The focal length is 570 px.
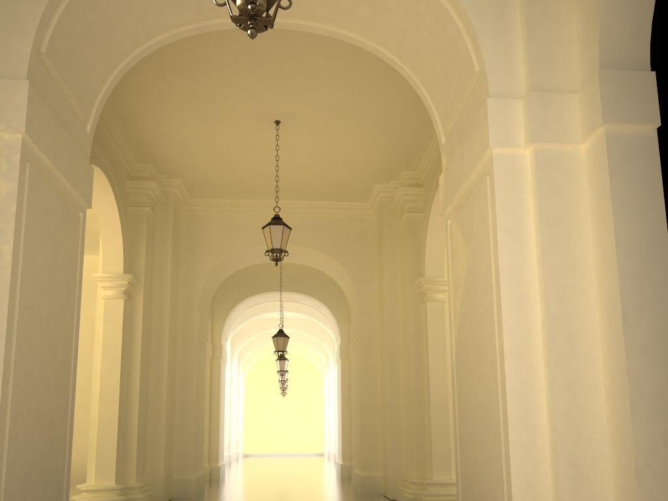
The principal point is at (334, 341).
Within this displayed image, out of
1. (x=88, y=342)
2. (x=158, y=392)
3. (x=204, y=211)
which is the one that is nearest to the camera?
(x=158, y=392)

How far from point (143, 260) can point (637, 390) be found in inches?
366

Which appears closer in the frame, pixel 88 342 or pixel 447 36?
pixel 447 36

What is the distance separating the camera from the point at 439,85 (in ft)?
18.5

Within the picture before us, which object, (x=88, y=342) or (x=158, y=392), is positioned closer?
(x=158, y=392)

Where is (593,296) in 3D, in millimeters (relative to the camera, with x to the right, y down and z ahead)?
(1960, -341, 4318)

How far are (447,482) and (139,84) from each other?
829 centimetres

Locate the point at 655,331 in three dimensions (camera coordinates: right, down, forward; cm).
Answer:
(225, -7, 399)

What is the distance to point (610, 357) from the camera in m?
4.13

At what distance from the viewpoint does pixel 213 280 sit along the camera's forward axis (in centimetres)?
1353

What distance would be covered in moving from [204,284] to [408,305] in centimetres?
466

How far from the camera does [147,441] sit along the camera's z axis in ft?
36.3

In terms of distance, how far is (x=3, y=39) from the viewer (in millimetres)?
4363

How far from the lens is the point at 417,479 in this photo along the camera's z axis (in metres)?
10.6

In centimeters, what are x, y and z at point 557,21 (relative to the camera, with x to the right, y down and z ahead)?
(183, -261, 467)

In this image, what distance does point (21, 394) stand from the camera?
427 centimetres

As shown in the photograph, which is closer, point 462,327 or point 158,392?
point 462,327

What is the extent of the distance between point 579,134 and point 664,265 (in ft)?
4.06

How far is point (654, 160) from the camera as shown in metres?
4.20

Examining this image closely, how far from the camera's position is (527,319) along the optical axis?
14.3 feet

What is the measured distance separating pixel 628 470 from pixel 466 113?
10.9 ft

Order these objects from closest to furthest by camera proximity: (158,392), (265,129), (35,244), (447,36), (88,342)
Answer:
(35,244) < (447,36) < (265,129) < (158,392) < (88,342)

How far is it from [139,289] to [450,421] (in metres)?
6.46
